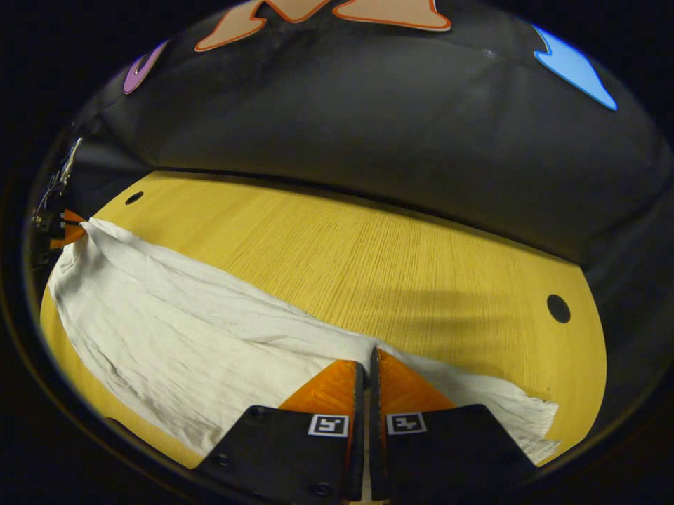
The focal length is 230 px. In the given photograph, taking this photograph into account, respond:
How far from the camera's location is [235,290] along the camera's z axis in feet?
0.65

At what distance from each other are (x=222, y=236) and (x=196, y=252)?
45mm

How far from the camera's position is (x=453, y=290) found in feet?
0.72

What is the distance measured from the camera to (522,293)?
213 mm

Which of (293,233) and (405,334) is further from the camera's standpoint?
(293,233)

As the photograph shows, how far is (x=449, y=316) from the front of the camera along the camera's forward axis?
0.635 feet

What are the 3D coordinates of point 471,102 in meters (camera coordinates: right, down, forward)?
(0.165, -0.227, 0.192)

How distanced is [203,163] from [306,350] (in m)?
0.48

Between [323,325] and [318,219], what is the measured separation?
0.18m

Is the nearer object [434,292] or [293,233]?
[434,292]

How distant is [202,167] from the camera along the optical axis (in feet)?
1.35

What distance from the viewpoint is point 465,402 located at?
114mm

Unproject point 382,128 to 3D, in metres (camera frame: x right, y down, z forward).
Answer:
(0.059, -0.198, 0.269)

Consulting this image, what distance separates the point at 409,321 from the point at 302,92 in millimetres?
375

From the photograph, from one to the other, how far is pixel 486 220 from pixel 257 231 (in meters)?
0.34

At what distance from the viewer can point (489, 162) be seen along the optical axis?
0.24 m

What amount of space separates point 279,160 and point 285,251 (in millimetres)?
212

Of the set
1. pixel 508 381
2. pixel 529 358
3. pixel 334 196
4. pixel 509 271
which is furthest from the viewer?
pixel 334 196

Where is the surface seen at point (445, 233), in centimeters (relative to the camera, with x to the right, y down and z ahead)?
(15.3, -3.1, 29.4)

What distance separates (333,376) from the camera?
10.4 cm

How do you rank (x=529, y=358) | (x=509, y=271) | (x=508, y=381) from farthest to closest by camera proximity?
(x=509, y=271) > (x=529, y=358) > (x=508, y=381)

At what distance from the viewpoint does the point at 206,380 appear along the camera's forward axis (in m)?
0.13

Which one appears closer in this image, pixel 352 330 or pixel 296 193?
pixel 352 330
